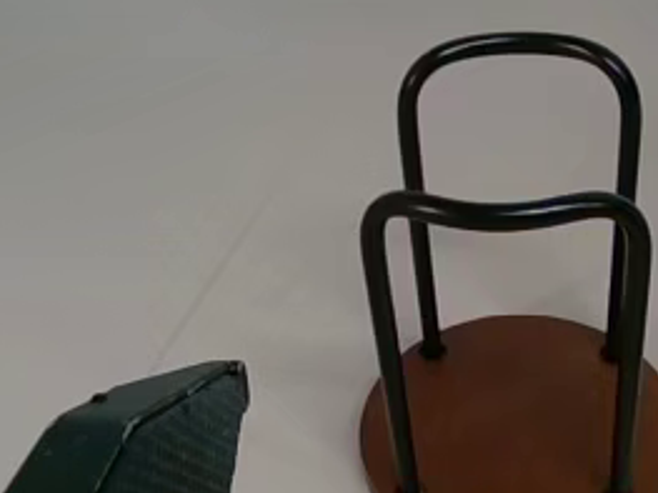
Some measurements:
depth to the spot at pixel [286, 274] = 399 millimeters.
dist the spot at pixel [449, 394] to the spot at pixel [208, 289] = 121 millimeters.
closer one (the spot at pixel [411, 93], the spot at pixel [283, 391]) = The spot at pixel [411, 93].
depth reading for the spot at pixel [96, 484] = 71 millimeters.
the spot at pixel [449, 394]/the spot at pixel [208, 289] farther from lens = The spot at pixel [208, 289].
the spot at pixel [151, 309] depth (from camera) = 396 millimeters.
